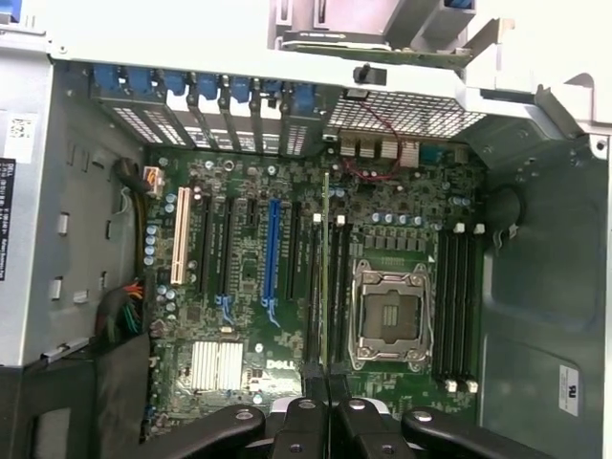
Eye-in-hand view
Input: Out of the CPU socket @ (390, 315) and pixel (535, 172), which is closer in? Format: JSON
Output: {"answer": "pixel (535, 172)"}
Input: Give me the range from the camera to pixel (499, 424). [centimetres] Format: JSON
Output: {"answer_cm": 32.6}
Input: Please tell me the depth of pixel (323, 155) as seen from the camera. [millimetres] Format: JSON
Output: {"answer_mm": 362}
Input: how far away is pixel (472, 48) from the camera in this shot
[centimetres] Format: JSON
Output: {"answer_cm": 30.7}
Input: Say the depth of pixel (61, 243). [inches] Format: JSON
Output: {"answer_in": 8.8}
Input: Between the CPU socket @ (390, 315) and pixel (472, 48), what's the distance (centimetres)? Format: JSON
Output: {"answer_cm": 24.2}
